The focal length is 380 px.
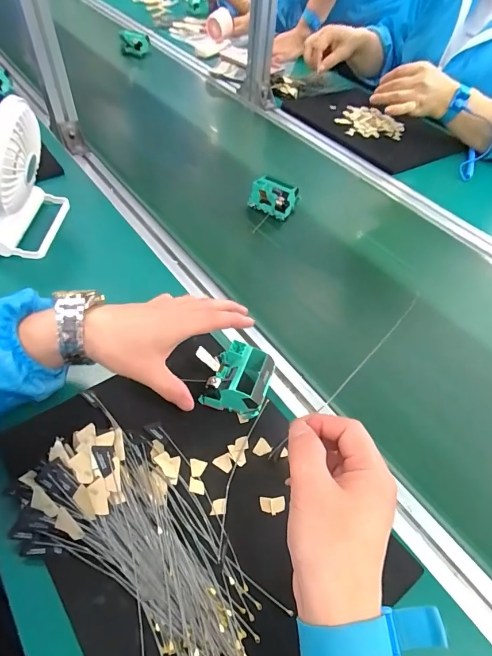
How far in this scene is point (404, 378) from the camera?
0.453 m

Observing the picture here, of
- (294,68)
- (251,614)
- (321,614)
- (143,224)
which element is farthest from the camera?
(294,68)

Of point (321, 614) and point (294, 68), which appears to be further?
point (294, 68)

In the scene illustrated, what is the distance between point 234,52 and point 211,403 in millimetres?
1146

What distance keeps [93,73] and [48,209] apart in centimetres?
81.2

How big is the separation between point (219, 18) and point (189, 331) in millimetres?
1146

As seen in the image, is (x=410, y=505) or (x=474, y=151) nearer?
(x=410, y=505)

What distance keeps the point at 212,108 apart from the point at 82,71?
50.7cm

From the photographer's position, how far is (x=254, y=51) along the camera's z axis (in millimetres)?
959

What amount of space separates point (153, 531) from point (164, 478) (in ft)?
0.163

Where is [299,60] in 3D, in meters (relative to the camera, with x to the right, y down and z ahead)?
(0.143, -0.709, 1.154)

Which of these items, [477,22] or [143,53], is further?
[143,53]

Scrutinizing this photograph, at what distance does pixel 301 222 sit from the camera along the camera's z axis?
648 millimetres

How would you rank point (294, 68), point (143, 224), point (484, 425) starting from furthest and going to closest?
point (294, 68) > point (143, 224) > point (484, 425)

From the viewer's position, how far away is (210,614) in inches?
9.75

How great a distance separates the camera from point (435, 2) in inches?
37.82

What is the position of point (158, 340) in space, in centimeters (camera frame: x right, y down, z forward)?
(-7.7, 1.5, 32.7)

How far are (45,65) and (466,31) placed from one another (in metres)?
0.852

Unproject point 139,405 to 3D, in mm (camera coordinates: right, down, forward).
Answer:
(-112, 85, 380)

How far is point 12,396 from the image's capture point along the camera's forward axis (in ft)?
1.057

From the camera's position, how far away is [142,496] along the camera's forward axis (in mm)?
303

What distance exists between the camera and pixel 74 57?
1213 millimetres

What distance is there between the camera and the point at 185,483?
324 millimetres
